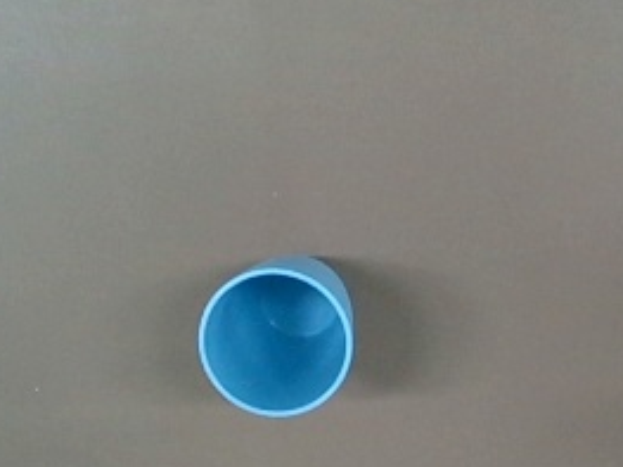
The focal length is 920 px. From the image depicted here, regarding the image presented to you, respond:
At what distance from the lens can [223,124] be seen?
56.6cm

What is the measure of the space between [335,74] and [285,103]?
0.034 metres

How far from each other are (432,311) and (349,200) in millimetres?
86

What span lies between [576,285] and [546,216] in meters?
0.047

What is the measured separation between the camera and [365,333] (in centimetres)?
57.3

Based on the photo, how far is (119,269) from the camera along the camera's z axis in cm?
59.1

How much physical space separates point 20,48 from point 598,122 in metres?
0.347

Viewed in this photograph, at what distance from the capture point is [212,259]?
1.904 ft

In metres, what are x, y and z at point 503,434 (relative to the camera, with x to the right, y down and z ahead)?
(0.123, 0.129, 0.569)

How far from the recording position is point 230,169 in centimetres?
57.0

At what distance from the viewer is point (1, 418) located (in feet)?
2.030

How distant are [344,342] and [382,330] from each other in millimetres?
57

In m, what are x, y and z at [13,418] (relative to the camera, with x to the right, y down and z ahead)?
(-0.192, 0.121, 0.618)

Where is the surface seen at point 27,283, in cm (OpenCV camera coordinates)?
(-17.6, 3.2, 60.1)

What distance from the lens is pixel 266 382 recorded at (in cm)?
50.4

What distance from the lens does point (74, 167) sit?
58.5cm

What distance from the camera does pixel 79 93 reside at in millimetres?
577

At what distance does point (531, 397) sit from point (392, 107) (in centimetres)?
19.9
